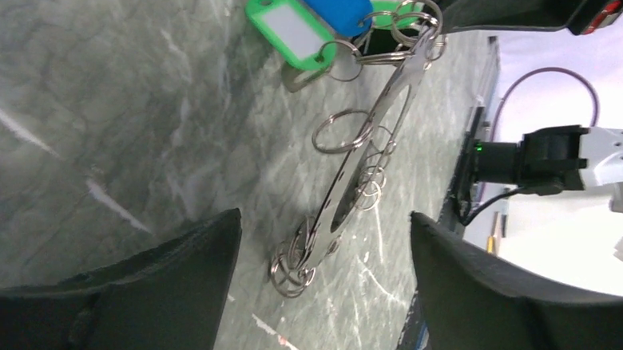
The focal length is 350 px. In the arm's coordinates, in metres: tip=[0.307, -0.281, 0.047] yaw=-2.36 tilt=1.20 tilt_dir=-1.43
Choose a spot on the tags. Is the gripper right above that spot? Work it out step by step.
Tags: at (291, 28)
Spot straight below the gripper: (263, 209)
Error right in the image ~ 0.001 m
Error up in the image ~ 0.085 m
Image right, in the arm's axes = (cos(yaw), sin(yaw)) = (cos(-2.36), sin(-2.36)) = (-0.710, -0.704)
Image up, in the arm's axes = (-sin(yaw), cos(yaw)) = (0.704, -0.710)
Move = error right * image right + error up * image up = 0.001 * (-0.710, -0.704) + 0.085 * (0.704, -0.710) = (0.059, -0.061) m
Target = tip + move = (0.307, -0.281) + (0.059, -0.061) = (0.366, -0.342) m
Distance to move = sqrt(0.059**2 + (-0.061)**2) = 0.085 m
Lined up (within 0.02 m)? 0.085 >= 0.02, so no
